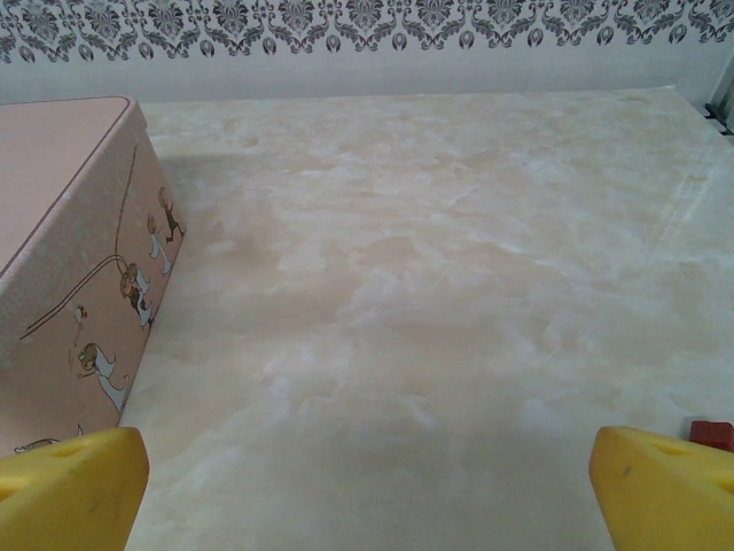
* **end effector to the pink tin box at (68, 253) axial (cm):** 9.0
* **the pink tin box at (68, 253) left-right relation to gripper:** left
